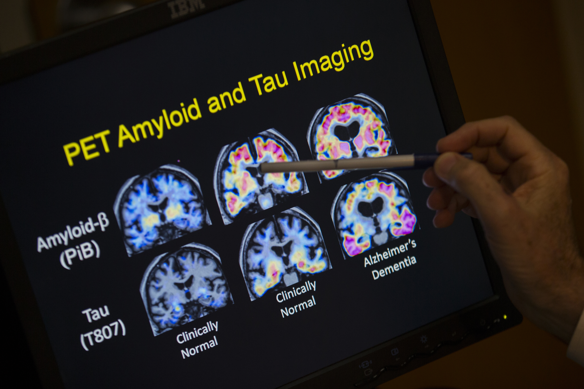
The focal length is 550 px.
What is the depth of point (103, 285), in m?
0.366
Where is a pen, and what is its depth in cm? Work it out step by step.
Pixel: (357, 163)
Endpoints: (259, 168), (471, 158)
Span in the image = √((471 - 259)² + (168 - 158)²) = 212 px
Real span ≈ 14.0 cm
Distance = focal length × real span / span in the image = 550 × 14.0 / 212 = 36.3 cm
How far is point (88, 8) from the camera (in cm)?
44.4
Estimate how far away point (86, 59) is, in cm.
35.9
